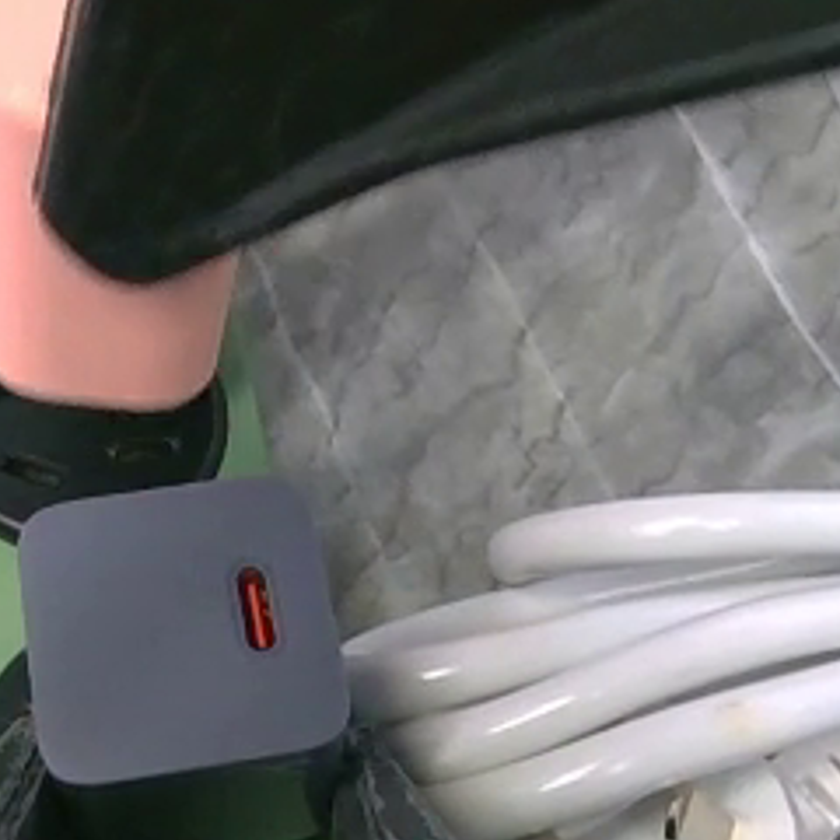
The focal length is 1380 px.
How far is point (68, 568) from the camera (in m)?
0.13
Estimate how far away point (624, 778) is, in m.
0.14
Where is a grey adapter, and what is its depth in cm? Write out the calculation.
Location: (183, 645)
Endpoints: (34, 697), (342, 651)
Apparent size = sqrt((342 - 34)**2 + (697 - 651)**2) = 311 px
Real size ~ 2.8 cm
Distance = focal length * real size / apparent size = 1380 * 2.8 / 311 = 12.4 cm
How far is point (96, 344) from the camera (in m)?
0.13
